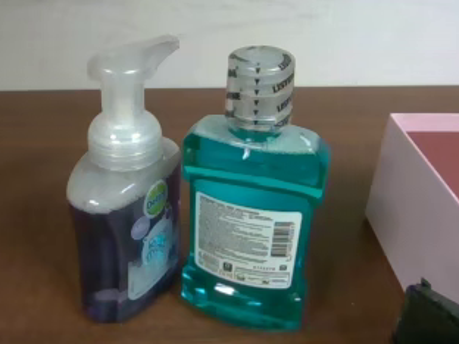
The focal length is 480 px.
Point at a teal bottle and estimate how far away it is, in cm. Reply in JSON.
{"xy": [255, 159], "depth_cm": 23.5}
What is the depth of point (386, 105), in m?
0.583
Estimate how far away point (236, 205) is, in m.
0.250
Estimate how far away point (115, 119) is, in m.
0.253
